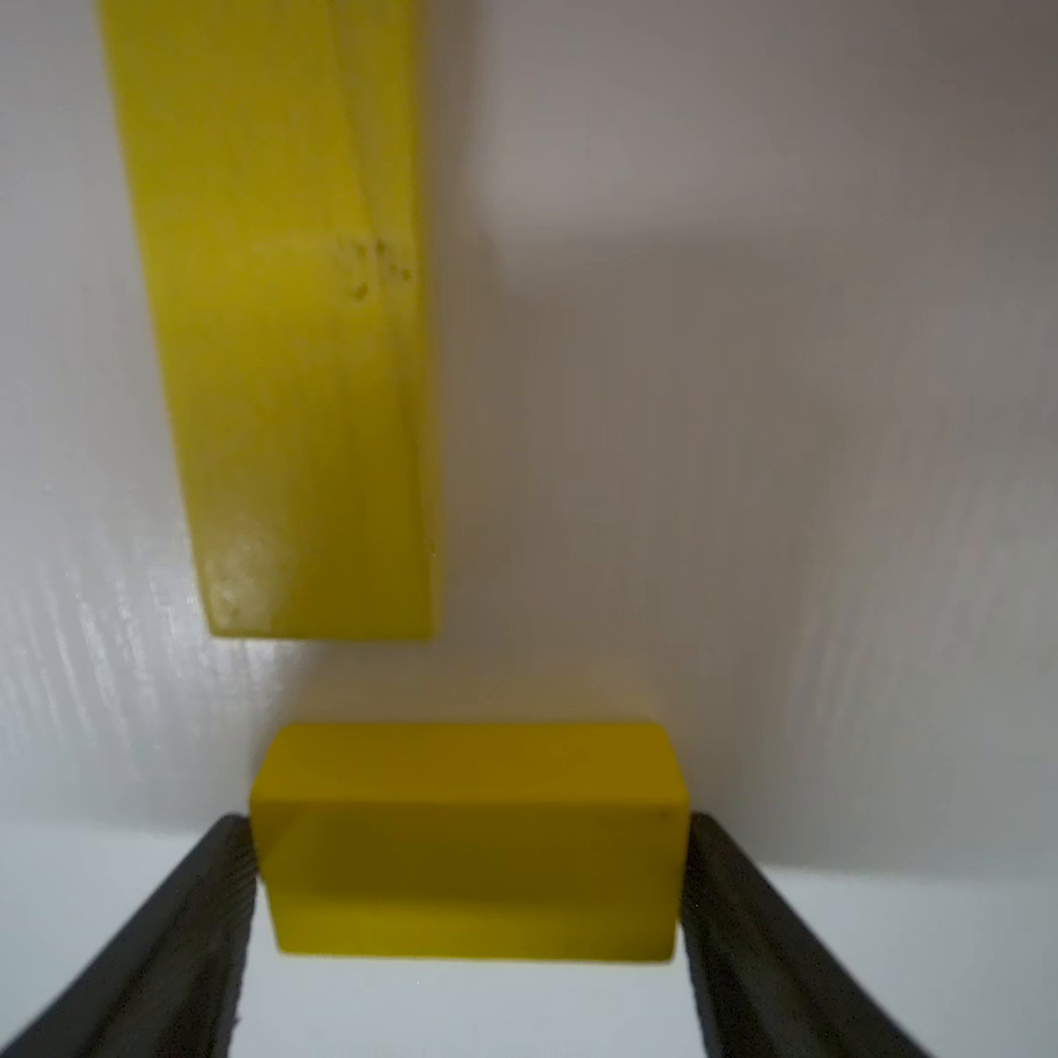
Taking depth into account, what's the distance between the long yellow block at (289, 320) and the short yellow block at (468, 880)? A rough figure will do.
Roughly 3 inches in a straight line.
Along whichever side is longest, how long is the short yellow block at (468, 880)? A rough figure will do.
Estimated 2 inches.
